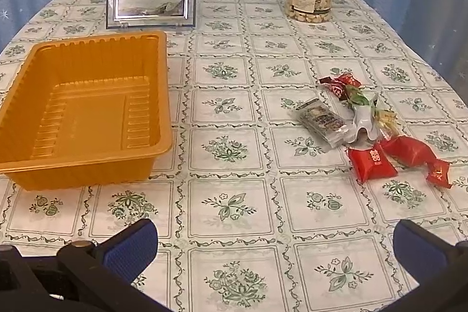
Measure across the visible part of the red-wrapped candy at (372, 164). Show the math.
Physical span ~ 3.4 cm
Edge pixels: (369, 149), (375, 178)
Span in pixels = sqrt((375 - 369)**2 + (178 - 149)**2) = 30 px
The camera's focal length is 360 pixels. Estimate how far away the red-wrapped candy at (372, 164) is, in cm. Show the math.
Distance from the camera = focal length * physical span / span in pixels = 360 * 3.4 / 30 = 40.8 cm
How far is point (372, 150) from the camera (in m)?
0.410
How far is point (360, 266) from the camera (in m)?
0.324
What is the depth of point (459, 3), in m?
1.094
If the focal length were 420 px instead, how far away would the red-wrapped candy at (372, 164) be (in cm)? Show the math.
Distance from the camera = focal length * physical span / span in pixels = 420 * 3.4 / 30 = 47.6 cm
